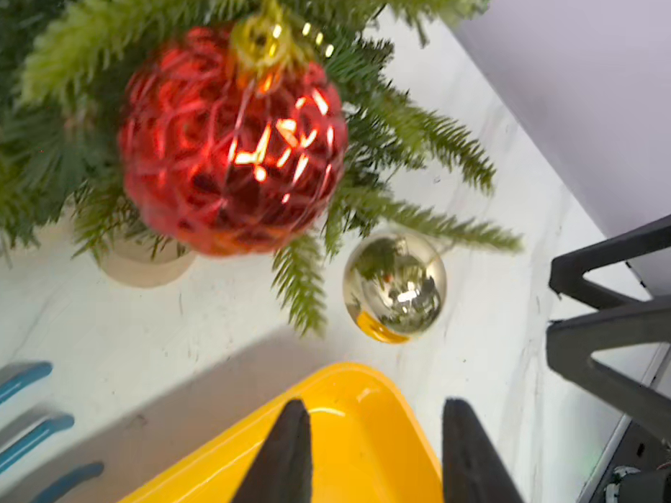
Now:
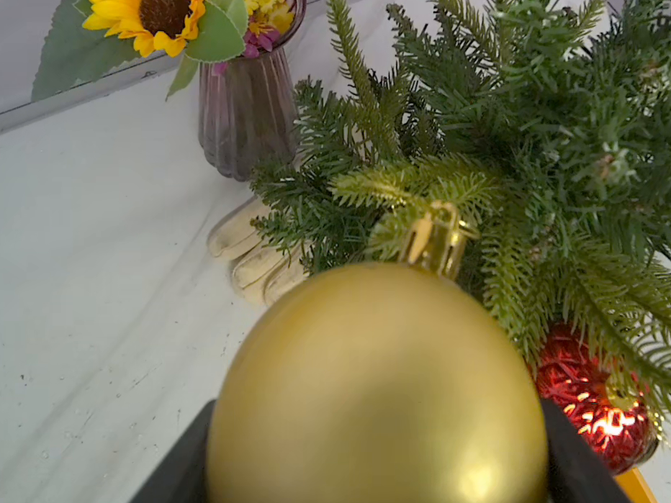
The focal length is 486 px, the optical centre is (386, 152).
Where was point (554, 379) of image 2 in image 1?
[176, 63]
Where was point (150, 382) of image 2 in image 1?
out of view
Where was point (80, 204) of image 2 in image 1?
out of view
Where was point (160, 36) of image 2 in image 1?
out of view
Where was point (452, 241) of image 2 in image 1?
moved
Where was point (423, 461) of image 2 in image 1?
moved
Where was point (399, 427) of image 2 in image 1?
moved
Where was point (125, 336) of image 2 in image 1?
out of view
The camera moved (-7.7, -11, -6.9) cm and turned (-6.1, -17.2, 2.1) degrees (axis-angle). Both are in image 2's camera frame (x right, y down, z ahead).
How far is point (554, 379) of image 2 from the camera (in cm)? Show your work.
In image 1: (176, 63)
Lens distortion: small, but non-square pixels can throw off triangulation
Estimated depth ≈ 18.3 cm
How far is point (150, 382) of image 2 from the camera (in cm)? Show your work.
In image 1: out of view, so can't triangulate
Estimated depth ≈ 41.9 cm
